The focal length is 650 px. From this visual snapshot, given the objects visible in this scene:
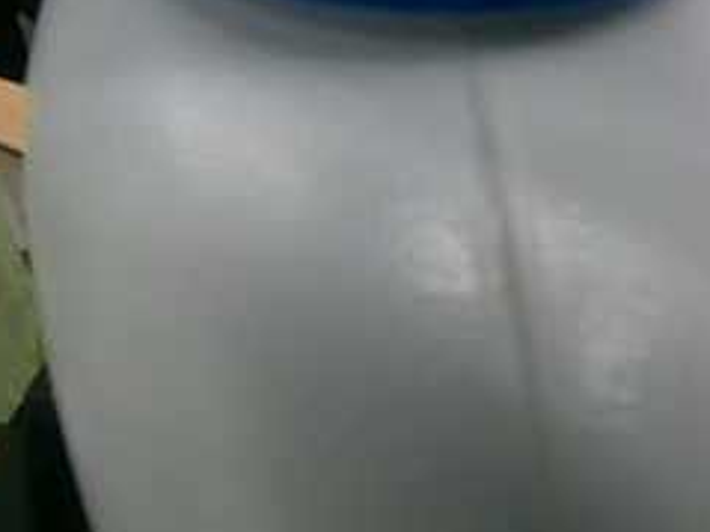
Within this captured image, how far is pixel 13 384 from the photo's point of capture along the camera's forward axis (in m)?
0.123

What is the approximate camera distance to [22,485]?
6.3 cm

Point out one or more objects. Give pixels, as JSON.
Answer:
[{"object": "upright white bottle", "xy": [438, 325]}]

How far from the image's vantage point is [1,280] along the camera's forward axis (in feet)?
0.409

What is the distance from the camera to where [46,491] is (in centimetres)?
7.0
